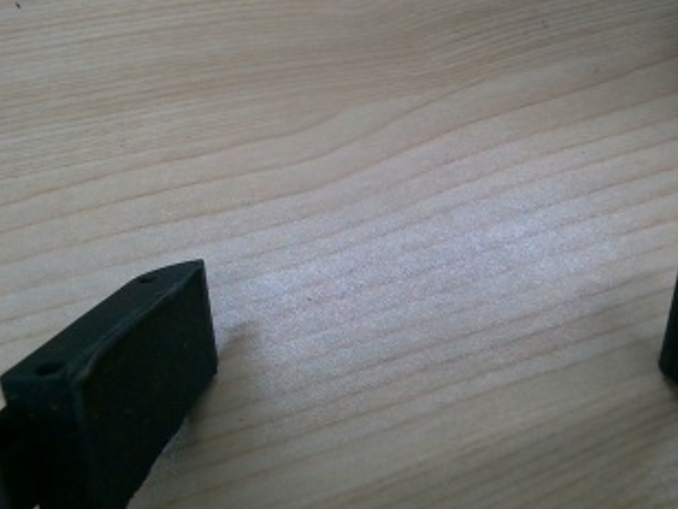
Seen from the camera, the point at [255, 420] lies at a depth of 0.132 m.
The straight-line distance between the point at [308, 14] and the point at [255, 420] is 0.159 m.
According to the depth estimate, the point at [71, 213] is 0.164 m from the camera.
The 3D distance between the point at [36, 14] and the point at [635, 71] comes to 0.242 m.
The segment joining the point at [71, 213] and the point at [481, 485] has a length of 0.150 m.
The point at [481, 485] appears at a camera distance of 0.120 m.
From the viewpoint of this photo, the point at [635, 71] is 0.172 m away.
